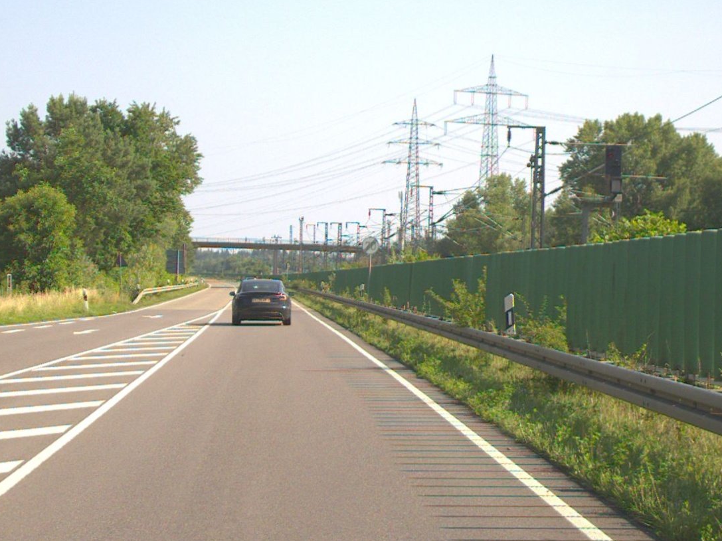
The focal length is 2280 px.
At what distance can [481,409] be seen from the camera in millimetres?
25822

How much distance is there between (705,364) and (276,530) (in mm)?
6667

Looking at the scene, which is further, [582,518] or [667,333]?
[667,333]

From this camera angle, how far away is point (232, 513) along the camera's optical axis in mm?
14490

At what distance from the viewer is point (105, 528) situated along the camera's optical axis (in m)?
13.5

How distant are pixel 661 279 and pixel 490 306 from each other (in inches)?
614

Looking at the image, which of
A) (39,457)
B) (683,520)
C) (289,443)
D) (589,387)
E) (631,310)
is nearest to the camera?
(683,520)

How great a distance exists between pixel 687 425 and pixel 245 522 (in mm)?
7183

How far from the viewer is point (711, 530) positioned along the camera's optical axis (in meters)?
12.9

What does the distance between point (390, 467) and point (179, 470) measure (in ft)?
5.69

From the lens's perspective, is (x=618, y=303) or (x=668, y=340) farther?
(x=618, y=303)

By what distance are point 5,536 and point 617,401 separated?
468 inches

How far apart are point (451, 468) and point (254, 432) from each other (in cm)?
408

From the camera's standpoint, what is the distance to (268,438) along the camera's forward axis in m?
20.8

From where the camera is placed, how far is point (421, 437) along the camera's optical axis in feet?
69.1

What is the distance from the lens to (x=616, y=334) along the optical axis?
25.0 meters

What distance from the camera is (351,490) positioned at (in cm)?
1617

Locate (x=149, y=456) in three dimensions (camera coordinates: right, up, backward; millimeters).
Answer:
(-1764, -1537, -18883)

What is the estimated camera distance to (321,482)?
16680 mm

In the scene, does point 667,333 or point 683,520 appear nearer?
point 683,520

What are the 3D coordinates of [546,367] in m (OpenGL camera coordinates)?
(2.44, -1.27, -30.13)

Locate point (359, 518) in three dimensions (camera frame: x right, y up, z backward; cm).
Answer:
(-1, -155, -1431)

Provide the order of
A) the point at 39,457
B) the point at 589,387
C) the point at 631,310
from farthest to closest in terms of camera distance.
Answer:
the point at 589,387 > the point at 631,310 > the point at 39,457
